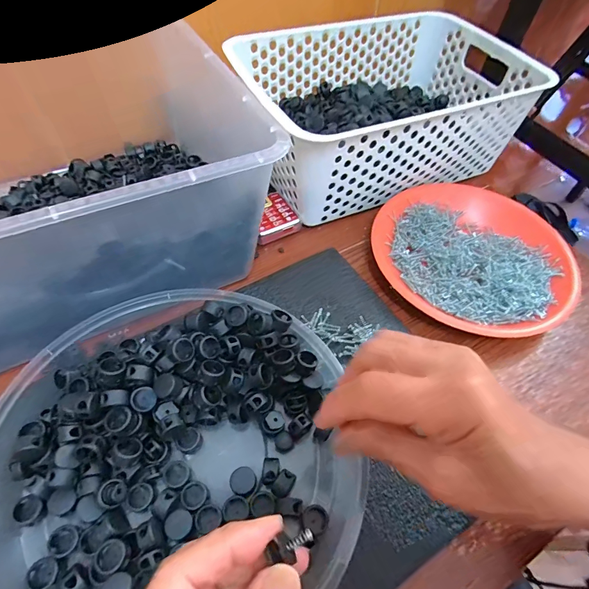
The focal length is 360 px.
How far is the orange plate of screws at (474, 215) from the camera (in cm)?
36.7
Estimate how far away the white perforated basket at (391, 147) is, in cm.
42.0
